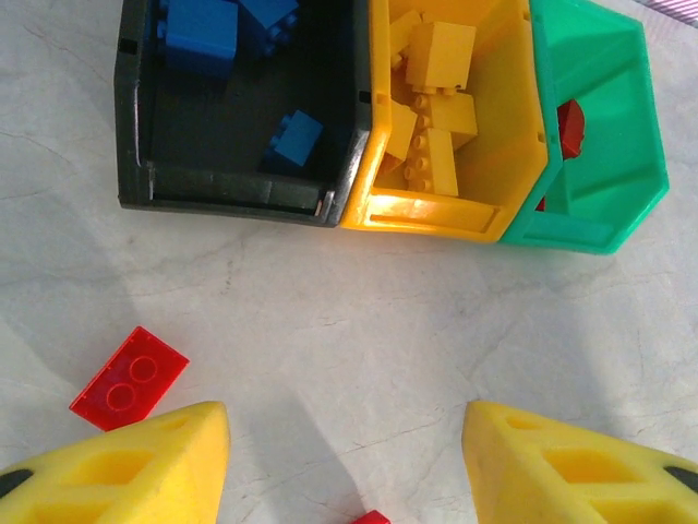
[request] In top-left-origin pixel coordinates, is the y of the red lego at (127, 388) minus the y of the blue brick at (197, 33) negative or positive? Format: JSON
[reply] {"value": "positive"}
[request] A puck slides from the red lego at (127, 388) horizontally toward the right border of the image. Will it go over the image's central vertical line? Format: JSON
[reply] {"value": "yes"}
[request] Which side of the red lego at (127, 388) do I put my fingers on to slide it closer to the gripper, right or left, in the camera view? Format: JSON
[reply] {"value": "left"}
